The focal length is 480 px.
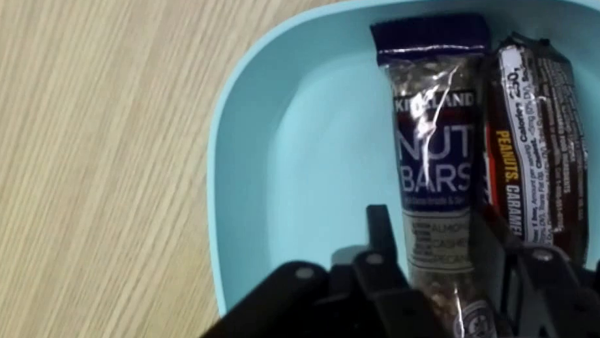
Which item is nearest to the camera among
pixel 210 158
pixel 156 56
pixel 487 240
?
pixel 487 240

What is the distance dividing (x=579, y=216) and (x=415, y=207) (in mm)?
57

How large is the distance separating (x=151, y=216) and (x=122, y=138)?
0.04m

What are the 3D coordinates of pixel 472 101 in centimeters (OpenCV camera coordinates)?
(6.4, -2.5, 17.1)

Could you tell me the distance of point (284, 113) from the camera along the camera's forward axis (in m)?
0.22

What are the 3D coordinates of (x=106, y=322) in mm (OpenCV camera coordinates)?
(-110, 88, 282)

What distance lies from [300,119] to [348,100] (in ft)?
0.08

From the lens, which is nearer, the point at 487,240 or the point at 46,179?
the point at 487,240

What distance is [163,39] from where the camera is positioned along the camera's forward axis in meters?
0.24

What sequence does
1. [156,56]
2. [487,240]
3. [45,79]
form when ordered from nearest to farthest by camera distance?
[487,240], [156,56], [45,79]

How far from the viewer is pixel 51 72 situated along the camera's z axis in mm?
274

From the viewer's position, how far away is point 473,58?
17.0 cm

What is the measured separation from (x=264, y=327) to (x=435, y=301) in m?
0.10

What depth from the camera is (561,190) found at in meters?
0.15

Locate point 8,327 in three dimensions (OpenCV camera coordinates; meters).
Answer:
(-0.180, 0.099, 0.312)

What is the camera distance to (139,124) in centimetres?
25.7

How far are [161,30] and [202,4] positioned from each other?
0.03 metres

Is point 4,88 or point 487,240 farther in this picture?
point 4,88

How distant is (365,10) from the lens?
17.8 centimetres

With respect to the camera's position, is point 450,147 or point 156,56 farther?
point 156,56

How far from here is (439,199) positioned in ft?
0.58

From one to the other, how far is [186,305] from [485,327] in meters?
0.16

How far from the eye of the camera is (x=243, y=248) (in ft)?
0.73
